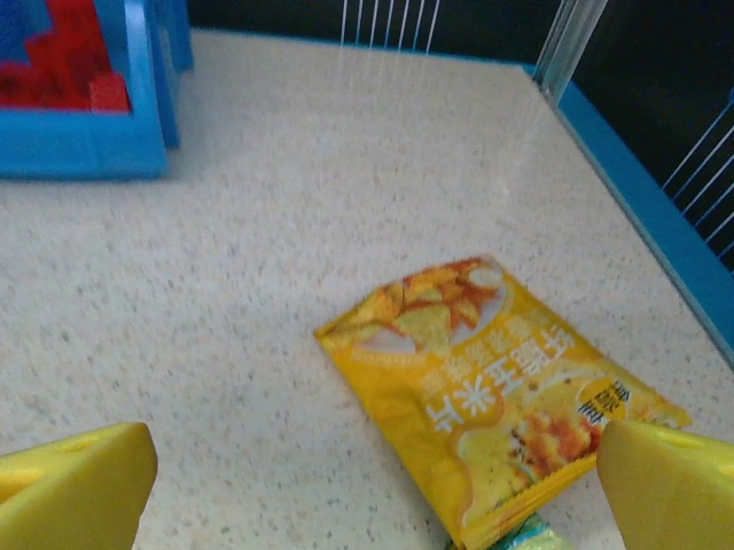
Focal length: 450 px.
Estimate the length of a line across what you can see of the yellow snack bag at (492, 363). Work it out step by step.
Real size ≈ 14.1 cm
Opposite edges: (428, 268), (573, 482)
Apparent size = √((573 − 428)² + (482 − 268)²) = 258 px
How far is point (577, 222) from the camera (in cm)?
36.0
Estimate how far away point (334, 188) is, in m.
0.345
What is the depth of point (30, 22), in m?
0.392
